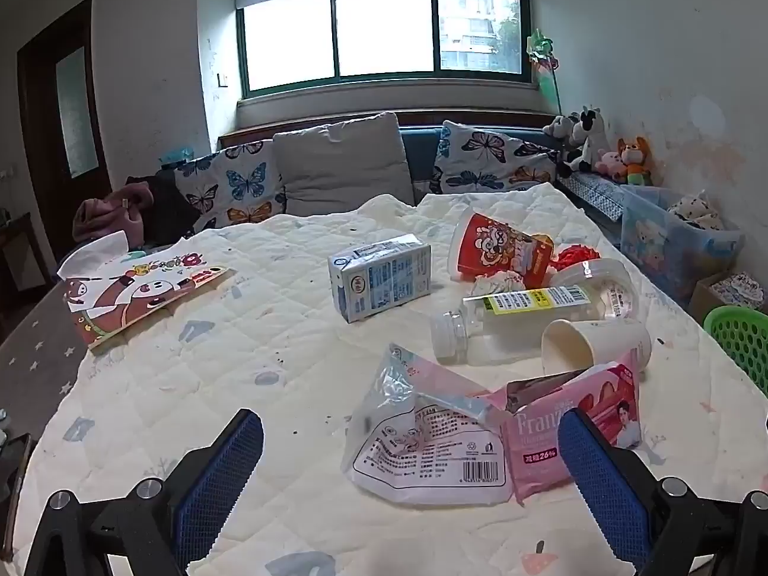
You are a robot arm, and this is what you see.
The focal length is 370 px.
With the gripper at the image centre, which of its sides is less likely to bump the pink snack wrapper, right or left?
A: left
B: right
A
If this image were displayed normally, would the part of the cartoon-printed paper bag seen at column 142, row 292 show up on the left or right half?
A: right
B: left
B
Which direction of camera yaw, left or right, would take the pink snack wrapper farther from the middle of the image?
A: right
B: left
B
